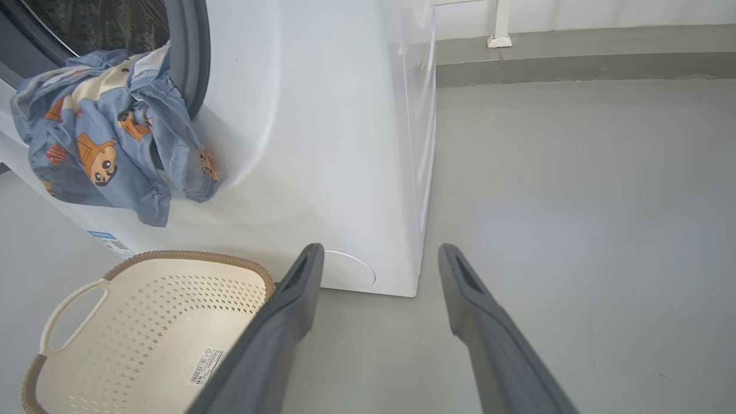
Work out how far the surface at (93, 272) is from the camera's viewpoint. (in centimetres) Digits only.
60.6
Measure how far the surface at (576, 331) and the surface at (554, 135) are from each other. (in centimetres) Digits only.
46.3
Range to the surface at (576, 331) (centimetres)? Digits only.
36.4
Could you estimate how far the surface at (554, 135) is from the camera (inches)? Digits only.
25.8
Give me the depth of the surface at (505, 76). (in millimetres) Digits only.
829
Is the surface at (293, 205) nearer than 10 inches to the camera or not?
no
